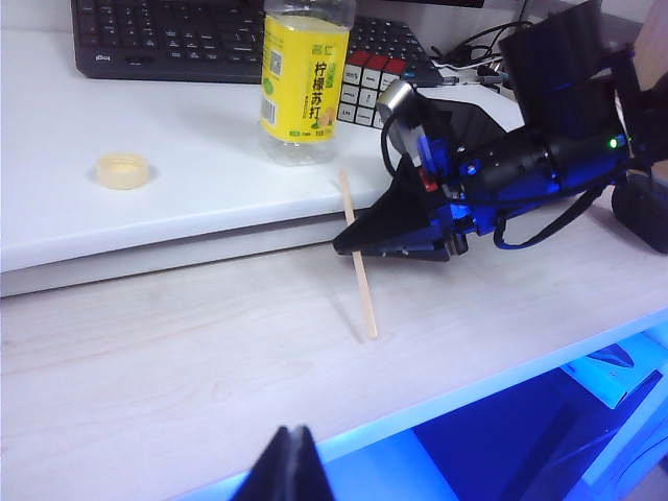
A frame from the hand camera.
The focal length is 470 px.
The camera sees the keyboard at <179, 43> at a depth of 53 cm.
The point at <158, 415> lies at roughly 25 cm from the camera.
Of the colour cube at <365, 78> and the stick at <357, 262>, the more distant from the viewpoint is the colour cube.
The point at <356, 429> sits 27 cm from the camera.
